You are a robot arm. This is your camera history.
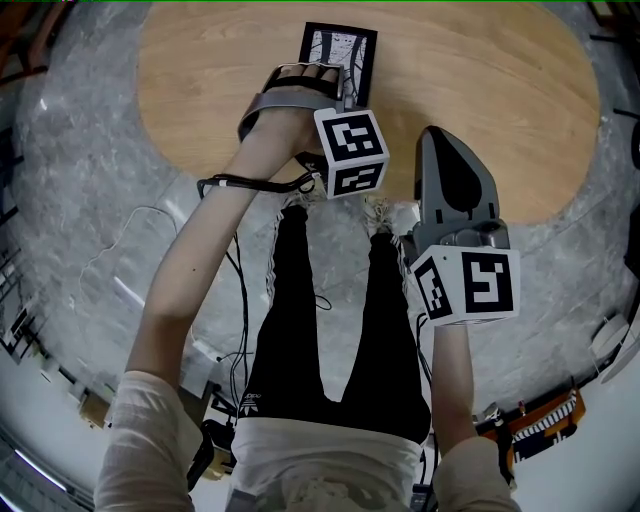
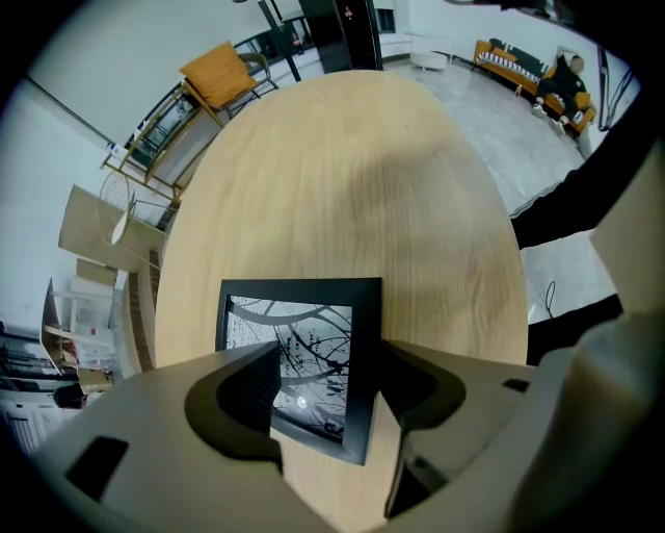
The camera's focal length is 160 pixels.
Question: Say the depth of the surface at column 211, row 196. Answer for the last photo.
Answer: Approximately 8.6 in.

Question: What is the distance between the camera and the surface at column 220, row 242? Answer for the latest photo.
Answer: Maybe 7.2 in.

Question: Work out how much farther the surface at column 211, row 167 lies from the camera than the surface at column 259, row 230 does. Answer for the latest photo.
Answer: Approximately 3.2 in.

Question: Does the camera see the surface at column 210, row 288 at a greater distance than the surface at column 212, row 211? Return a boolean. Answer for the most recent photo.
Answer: False

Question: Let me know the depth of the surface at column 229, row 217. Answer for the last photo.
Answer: Roughly 7.6 in from the viewpoint.

